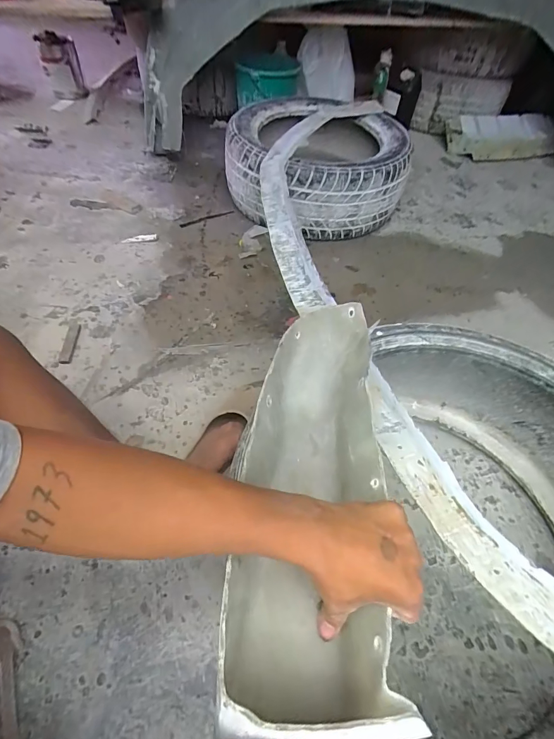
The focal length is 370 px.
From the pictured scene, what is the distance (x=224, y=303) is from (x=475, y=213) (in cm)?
108.2

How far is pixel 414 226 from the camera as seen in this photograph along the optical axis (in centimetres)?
130.6

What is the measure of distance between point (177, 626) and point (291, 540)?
426 millimetres

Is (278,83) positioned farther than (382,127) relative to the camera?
Yes

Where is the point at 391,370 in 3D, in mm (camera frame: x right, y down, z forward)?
(236, 2, 759)

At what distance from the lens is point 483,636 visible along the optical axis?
0.588m

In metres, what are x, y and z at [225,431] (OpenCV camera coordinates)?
(-0.097, 0.117, 0.693)

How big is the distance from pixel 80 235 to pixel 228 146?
0.543 m

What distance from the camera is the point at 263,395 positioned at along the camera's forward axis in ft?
1.306

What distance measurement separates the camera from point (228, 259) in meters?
1.119

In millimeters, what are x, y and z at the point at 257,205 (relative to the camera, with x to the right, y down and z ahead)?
(-64, -524, 1181)

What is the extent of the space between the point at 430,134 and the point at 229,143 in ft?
4.071

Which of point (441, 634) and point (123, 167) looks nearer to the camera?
point (441, 634)

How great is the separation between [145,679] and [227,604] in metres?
0.380

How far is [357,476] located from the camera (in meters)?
0.386

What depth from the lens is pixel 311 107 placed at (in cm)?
137.7

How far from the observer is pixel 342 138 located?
4.347 ft

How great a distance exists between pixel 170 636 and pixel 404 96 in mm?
2126

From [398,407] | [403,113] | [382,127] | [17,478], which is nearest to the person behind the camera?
[17,478]

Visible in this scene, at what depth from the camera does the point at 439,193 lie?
148.5 cm

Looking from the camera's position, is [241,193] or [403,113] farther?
[403,113]

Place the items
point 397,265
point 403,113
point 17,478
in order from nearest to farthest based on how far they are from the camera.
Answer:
point 17,478 → point 397,265 → point 403,113

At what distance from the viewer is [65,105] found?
6.280 ft
